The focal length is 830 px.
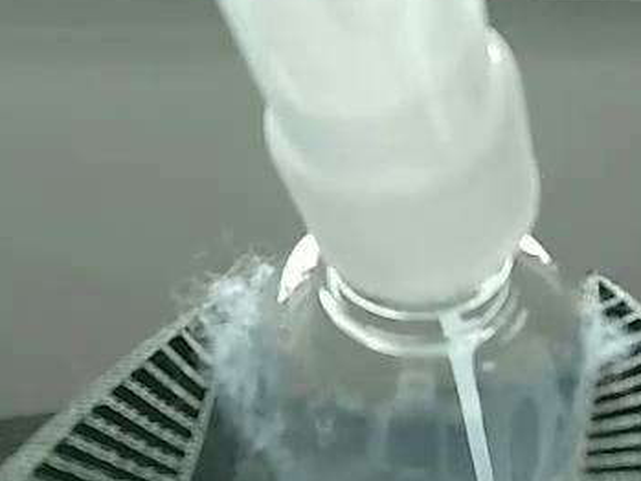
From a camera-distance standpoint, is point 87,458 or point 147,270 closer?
point 87,458

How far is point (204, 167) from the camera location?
1.533 feet

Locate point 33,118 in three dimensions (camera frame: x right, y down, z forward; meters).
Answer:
(-0.151, -0.064, 0.431)

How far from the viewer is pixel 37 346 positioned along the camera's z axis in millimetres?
468

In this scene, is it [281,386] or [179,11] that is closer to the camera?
[281,386]

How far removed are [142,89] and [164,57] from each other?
0.021m

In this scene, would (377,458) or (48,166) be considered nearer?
(377,458)

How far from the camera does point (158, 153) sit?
17.99 inches

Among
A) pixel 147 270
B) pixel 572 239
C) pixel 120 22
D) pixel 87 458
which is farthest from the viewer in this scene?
pixel 572 239

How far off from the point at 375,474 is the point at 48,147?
369 millimetres

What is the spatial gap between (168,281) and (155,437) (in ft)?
1.258

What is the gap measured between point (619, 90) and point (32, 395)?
1.328ft

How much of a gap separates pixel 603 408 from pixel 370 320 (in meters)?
0.030

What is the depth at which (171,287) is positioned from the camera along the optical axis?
482 mm

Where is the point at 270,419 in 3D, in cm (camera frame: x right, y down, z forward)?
(-0.7, 2.4, 11.3)

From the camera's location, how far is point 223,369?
4.56 inches

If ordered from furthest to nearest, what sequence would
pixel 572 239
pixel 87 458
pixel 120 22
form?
pixel 572 239
pixel 120 22
pixel 87 458

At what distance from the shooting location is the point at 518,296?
106 mm

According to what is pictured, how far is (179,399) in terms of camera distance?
110 millimetres

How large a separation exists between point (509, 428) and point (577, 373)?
0.037 feet

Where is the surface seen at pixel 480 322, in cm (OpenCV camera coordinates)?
(2.0, 1.0, 10.5)

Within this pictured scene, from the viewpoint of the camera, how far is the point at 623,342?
110 mm

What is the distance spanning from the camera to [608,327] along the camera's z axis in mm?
113
